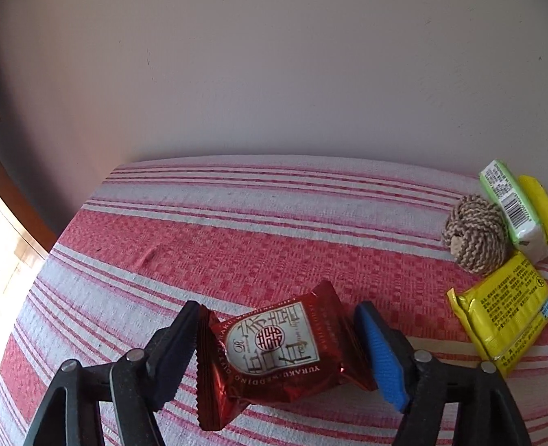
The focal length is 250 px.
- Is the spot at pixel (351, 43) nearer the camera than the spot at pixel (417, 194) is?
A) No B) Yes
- B) Yes
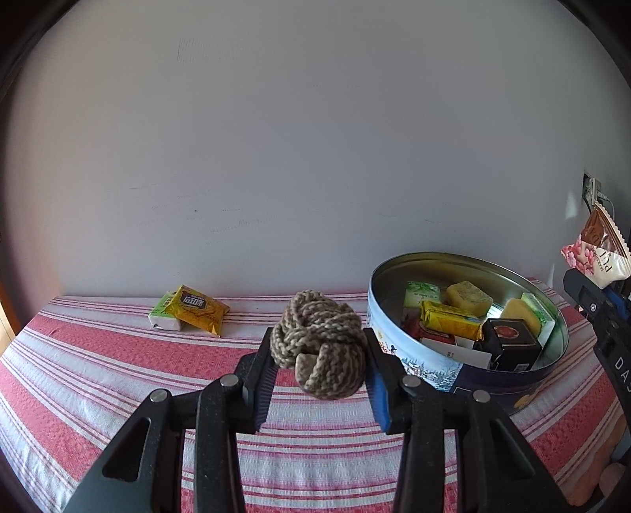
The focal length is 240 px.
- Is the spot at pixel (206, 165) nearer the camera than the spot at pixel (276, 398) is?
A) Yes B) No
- B) No
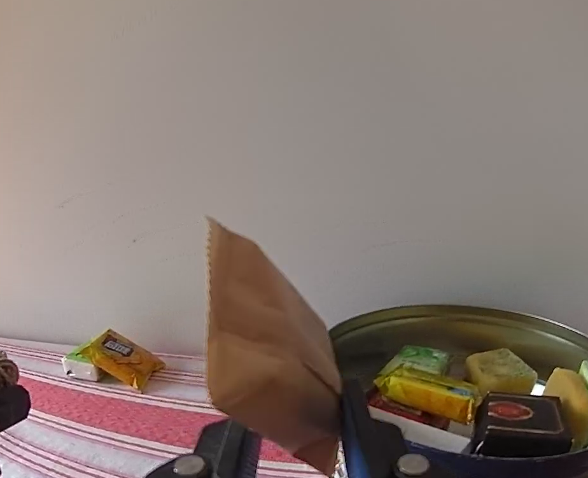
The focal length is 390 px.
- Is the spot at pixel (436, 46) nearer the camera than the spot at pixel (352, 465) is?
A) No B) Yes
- A) No
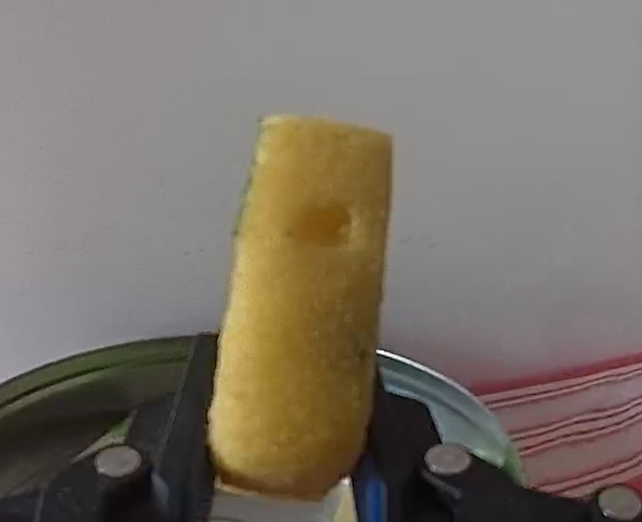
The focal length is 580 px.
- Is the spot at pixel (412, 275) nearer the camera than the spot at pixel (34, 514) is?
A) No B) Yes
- A) No
